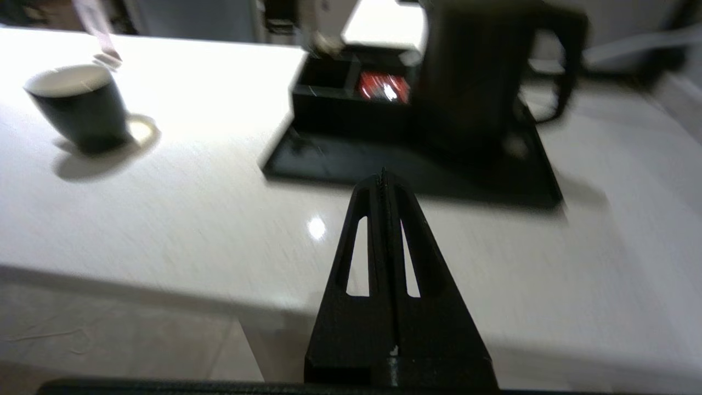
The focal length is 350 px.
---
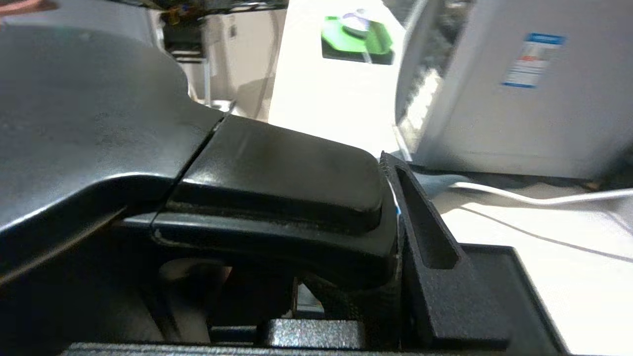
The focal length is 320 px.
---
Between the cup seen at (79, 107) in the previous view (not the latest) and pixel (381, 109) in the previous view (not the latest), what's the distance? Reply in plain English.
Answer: The cup seen at (79, 107) in the previous view (not the latest) and pixel (381, 109) in the previous view (not the latest) sit about 14.3 inches from each other.
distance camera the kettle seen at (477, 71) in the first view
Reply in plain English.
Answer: The kettle seen at (477, 71) in the first view appears at a camera distance of 14.4 inches.
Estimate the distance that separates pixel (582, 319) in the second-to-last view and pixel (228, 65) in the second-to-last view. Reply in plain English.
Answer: Measured point to point, pixel (582, 319) in the second-to-last view and pixel (228, 65) in the second-to-last view are 25.0 inches apart.
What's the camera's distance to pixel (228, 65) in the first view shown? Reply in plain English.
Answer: Pixel (228, 65) in the first view shown appears at a camera distance of 24.9 inches.
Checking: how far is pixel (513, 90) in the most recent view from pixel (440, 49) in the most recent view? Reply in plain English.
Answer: Measured in 3D, the distance from pixel (513, 90) in the most recent view to pixel (440, 49) in the most recent view is 4.2 inches.
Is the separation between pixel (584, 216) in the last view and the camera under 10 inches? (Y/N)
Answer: N
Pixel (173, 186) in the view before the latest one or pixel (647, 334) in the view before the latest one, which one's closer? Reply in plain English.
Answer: For pixel (647, 334) in the view before the latest one versus pixel (173, 186) in the view before the latest one, closer to the camera is pixel (647, 334) in the view before the latest one.
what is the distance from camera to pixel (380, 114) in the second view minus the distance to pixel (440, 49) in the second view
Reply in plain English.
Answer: With pixel (440, 49) in the second view set to zero depth, pixel (380, 114) in the second view sits at 9.9 inches.
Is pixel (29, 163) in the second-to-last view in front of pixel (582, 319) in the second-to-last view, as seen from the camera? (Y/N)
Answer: N
